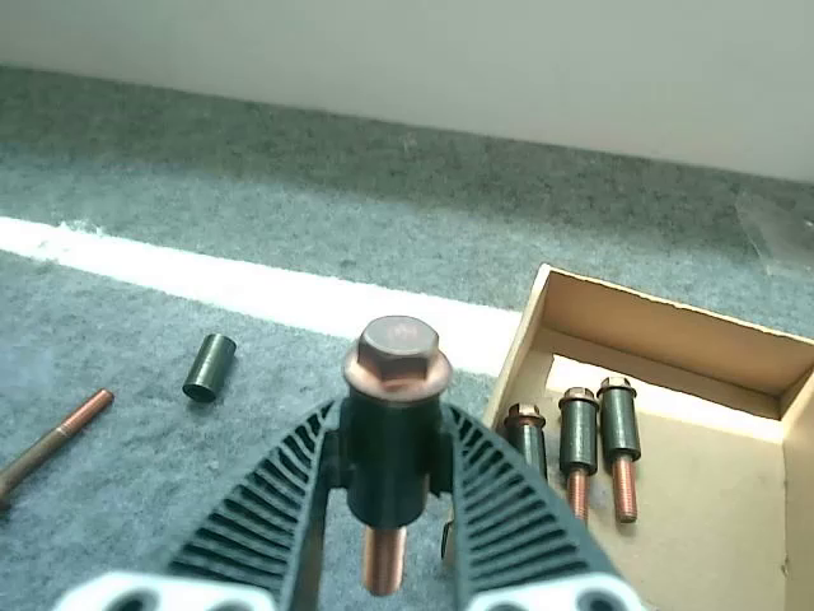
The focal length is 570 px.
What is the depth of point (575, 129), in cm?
46.6
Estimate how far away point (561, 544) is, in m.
0.084
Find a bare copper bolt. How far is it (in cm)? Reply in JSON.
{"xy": [52, 441], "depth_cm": 28.1}
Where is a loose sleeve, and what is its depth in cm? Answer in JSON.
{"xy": [211, 368], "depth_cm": 30.5}
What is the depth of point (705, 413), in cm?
31.0
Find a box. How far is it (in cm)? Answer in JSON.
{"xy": [662, 334], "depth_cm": 31.5}
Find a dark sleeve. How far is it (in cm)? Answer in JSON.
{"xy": [397, 433], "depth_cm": 11.0}
